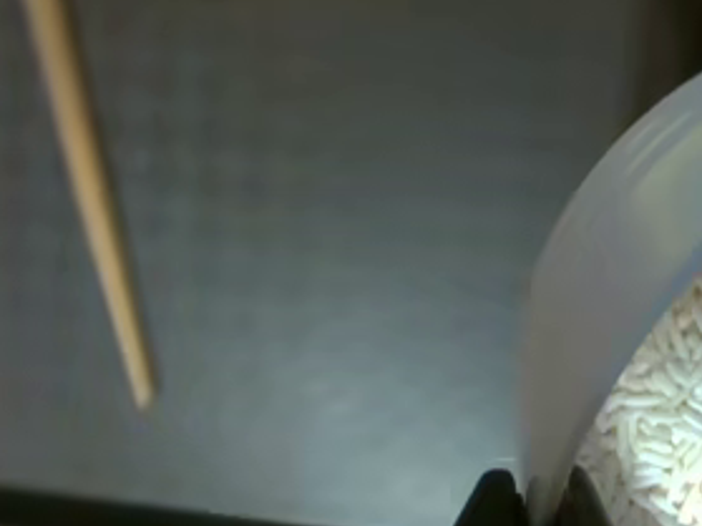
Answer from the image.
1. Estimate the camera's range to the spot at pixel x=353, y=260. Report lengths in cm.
It's roughly 29.9 centimeters from the lens.
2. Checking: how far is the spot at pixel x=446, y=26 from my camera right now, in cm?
Somewhere near 27.3 centimeters.
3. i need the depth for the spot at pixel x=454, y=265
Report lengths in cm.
Looks like 29.0 centimeters.
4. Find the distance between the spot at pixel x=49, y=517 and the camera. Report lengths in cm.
The depth is 35.0 centimeters.
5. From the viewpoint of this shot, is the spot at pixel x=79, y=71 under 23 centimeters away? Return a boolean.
False
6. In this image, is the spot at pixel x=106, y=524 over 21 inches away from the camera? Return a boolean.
False
